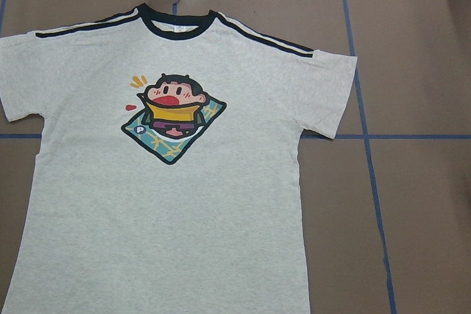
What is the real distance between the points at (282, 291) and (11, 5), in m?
0.874
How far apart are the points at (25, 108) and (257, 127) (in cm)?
48.9
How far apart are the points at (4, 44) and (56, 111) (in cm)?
21.4
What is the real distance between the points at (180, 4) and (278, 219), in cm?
55.8
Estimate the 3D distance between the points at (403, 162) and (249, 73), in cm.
37.0
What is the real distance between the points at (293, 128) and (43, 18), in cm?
62.2
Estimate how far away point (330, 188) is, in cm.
86.3
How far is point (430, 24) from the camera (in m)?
1.018
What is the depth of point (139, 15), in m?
0.998
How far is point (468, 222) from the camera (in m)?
0.841
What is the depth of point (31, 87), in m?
0.931
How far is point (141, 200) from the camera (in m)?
0.848
